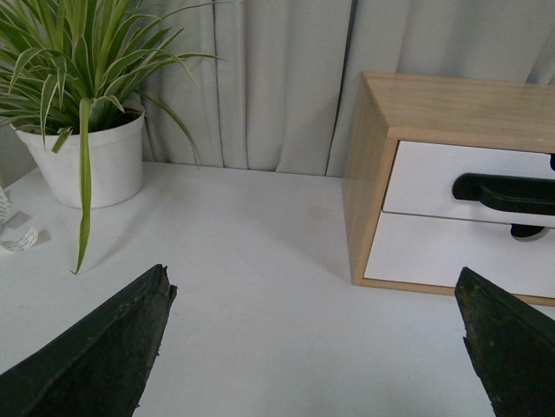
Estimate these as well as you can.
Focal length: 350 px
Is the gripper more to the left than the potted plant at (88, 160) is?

No.

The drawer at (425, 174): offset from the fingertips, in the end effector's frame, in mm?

137 mm right, 70 mm down, 236 mm forward.

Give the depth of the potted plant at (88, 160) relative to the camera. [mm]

Roughly 406 mm.

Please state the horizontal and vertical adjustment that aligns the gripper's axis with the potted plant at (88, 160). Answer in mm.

233 mm left, 82 mm down.

